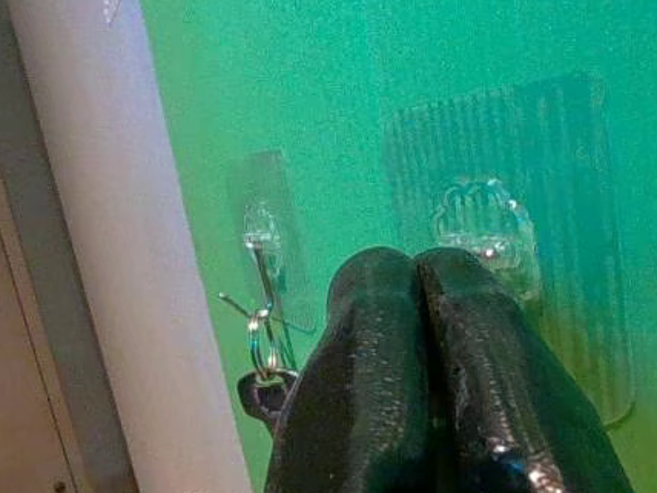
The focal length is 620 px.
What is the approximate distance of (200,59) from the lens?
22.1cm

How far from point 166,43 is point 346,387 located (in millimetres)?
222

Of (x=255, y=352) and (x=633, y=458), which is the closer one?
(x=633, y=458)

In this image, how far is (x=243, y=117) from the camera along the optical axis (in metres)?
0.197

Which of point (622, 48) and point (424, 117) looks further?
point (424, 117)

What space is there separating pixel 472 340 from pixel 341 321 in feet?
0.053

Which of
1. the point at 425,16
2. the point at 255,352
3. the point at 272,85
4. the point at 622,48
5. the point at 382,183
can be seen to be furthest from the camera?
the point at 255,352

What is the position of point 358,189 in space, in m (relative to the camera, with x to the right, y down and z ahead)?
(0.007, -0.013, 0.146)

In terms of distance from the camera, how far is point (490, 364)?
0.070 m

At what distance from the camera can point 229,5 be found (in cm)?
18.7

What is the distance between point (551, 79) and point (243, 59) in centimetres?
11.6

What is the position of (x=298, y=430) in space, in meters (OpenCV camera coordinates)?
(-0.003, 0.019, 0.064)

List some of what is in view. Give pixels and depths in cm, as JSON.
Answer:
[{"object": "hook", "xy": [487, 229], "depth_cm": 11.2}]

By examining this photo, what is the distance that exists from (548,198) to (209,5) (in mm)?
147

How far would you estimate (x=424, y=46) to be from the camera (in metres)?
0.115

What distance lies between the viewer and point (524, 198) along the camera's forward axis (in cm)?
10.3

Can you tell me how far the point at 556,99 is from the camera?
93mm

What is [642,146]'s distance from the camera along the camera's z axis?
0.083m
